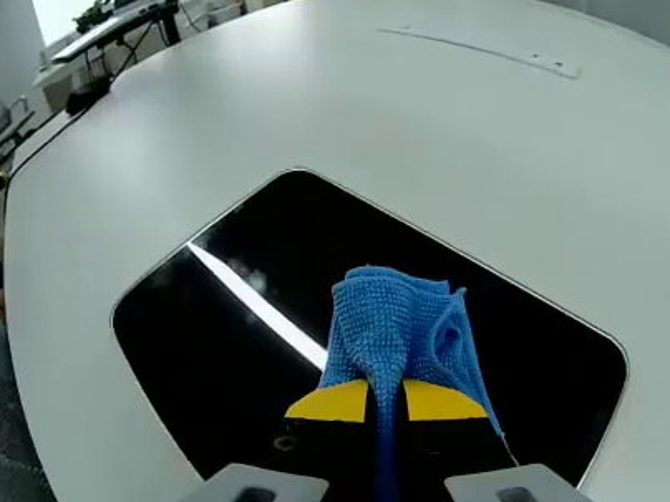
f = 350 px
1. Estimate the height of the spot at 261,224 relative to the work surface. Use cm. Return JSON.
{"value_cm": 0}
